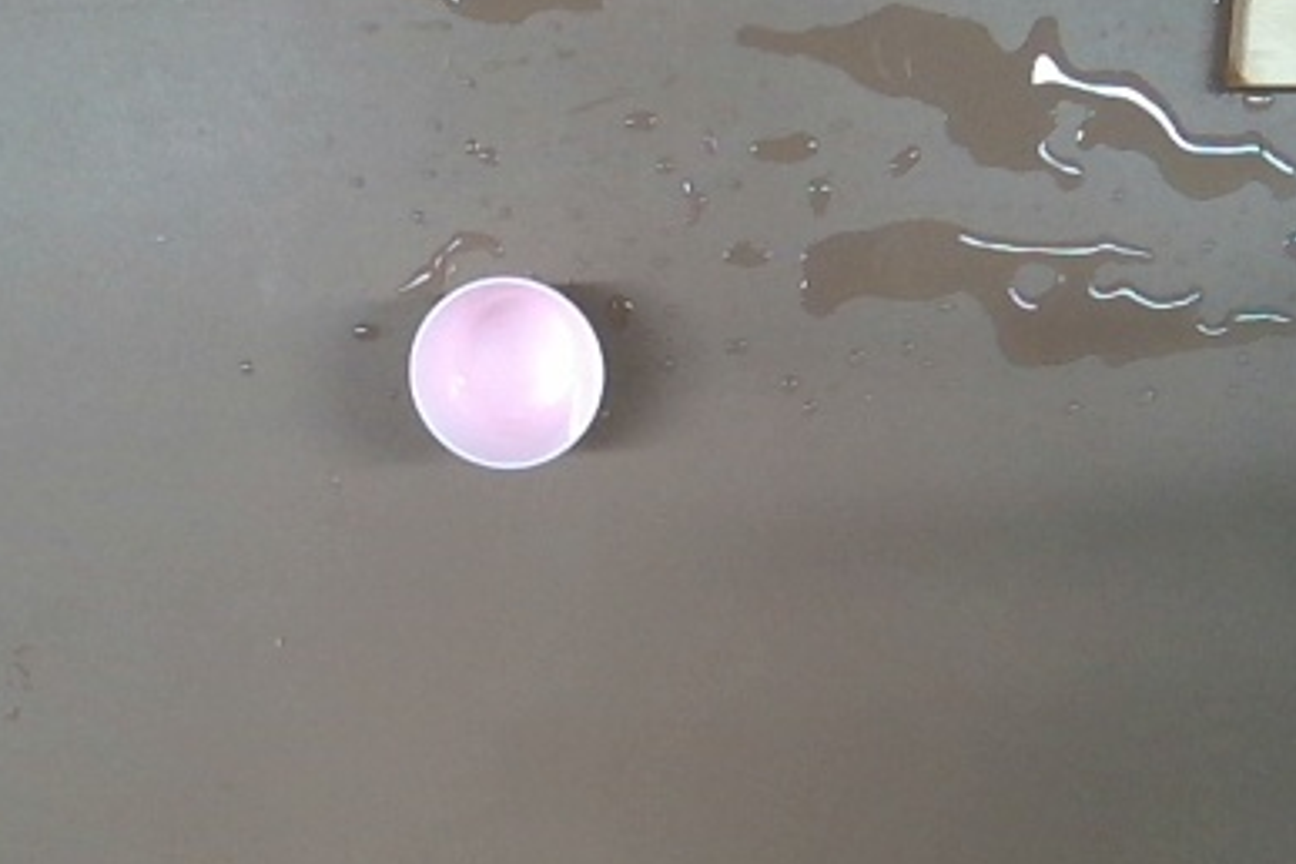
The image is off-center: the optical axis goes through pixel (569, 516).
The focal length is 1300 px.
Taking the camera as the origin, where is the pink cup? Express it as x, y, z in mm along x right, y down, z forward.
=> (-28, -70, 560)
